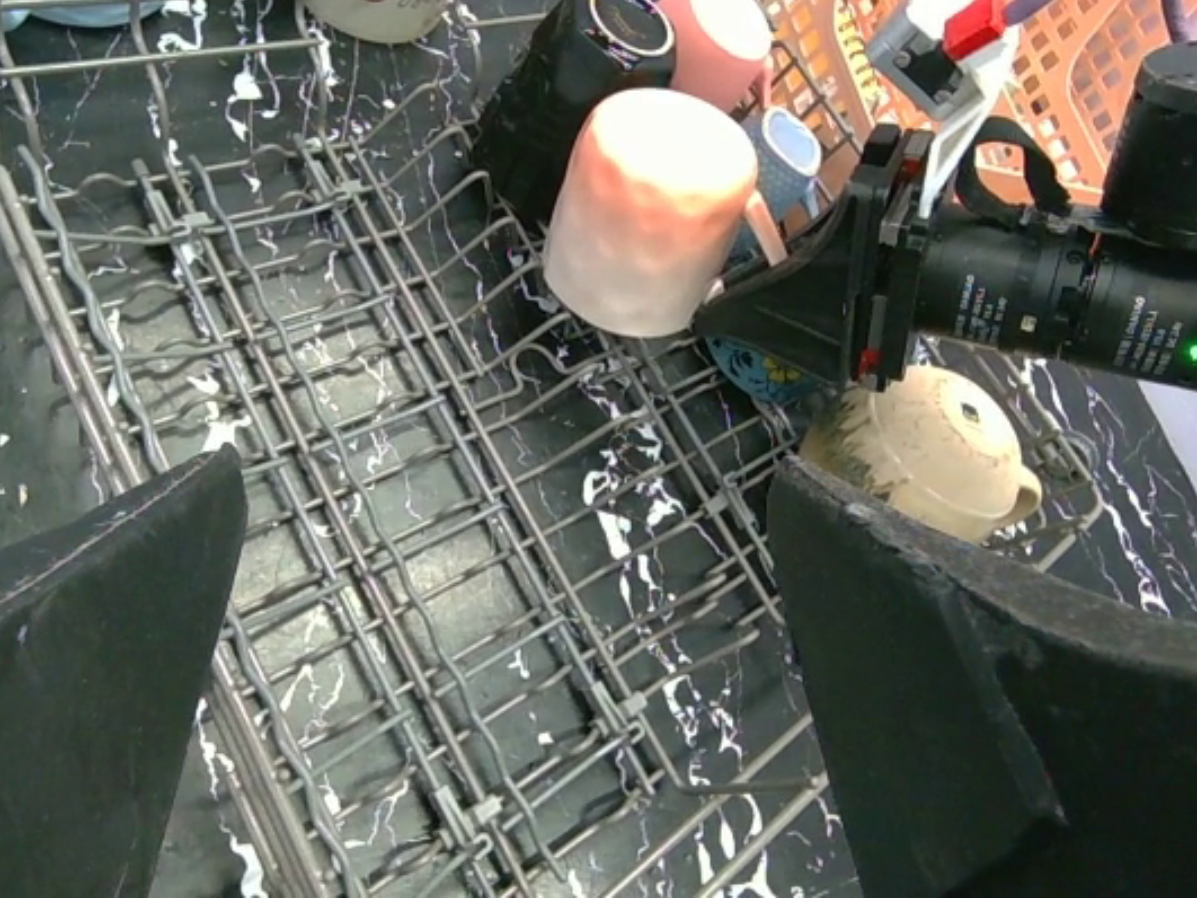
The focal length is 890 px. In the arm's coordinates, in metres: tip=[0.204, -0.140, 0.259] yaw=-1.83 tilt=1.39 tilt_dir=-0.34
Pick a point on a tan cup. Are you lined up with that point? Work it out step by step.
Tan cup: at (932, 447)
Spot straight below the gripper: (251, 681)
Error right in the image: about 0.286 m
Error up in the image: about 0.113 m
Image right, in the arm's axes = (cos(yaw), sin(yaw)) = (cos(-1.83), sin(-1.83)) = (-0.256, -0.967)
Image up, in the arm's axes = (-sin(yaw), cos(yaw)) = (0.967, -0.256)
Move = error right * image right + error up * image up = 0.286 * (-0.256, -0.967) + 0.113 * (0.967, -0.256) = (0.036, -0.305) m
New position = tip + move = (0.204, -0.140) + (0.036, -0.305) = (0.240, -0.445) m
Length of the move = sqrt(0.036^2 + (-0.305)^2) = 0.307 m
Lined up (within 0.02 m)? 0.307 >= 0.02, so no
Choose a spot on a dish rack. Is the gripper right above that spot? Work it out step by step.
Dish rack: at (508, 673)
Spot straight below the gripper: (251, 681)
Error right in the image: about 0.112 m
Error up in the image: about 0.012 m
Image right, in the arm's axes = (cos(yaw), sin(yaw)) = (cos(-1.83), sin(-1.83)) = (-0.256, -0.967)
Image up, in the arm's axes = (-sin(yaw), cos(yaw)) = (0.967, -0.256)
Move = error right * image right + error up * image up = 0.112 * (-0.256, -0.967) + 0.012 * (0.967, -0.256) = (-0.017, -0.111) m
New position = tip + move = (0.204, -0.140) + (-0.017, -0.111) = (0.187, -0.251) m
Length of the move = sqrt((-0.017)^2 + (-0.111)^2) = 0.112 m
Lined up (within 0.02 m)? 0.112 >= 0.02, so no
